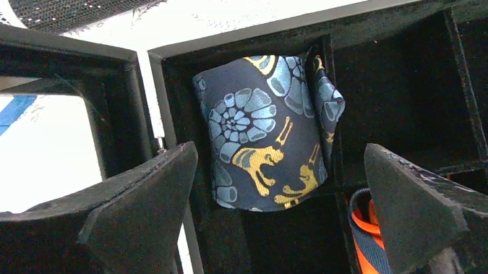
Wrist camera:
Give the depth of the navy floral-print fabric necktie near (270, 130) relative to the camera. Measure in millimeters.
140 millimeters.

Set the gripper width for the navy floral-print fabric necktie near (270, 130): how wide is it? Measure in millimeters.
63 millimeters.

